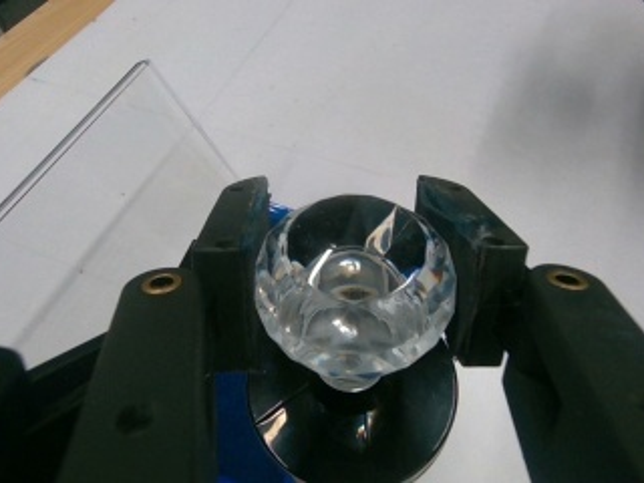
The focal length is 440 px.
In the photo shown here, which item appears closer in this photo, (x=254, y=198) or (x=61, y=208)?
(x=254, y=198)

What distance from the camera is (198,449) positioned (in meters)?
0.048

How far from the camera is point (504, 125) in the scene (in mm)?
276

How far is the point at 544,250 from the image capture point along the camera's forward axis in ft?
0.743

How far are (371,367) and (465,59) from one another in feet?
0.957

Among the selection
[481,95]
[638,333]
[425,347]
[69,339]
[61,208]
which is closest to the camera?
[638,333]

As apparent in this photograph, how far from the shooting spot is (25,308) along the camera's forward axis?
20.3 cm

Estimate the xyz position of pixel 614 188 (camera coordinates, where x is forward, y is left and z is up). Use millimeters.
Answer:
(245, -165, 30)

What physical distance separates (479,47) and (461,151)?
107mm

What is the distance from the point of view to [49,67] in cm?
33.2

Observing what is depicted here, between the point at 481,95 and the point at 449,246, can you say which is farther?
the point at 481,95

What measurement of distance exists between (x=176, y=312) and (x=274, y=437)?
48 millimetres

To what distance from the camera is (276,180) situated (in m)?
0.261

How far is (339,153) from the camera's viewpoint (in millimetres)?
270

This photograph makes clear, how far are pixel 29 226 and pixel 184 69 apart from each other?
7.88 inches

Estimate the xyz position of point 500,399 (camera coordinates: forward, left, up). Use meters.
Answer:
(0.189, -0.077, -0.069)

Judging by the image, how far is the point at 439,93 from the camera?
11.60 inches

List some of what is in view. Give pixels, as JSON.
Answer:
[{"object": "clear faceted knob", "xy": [355, 288]}]
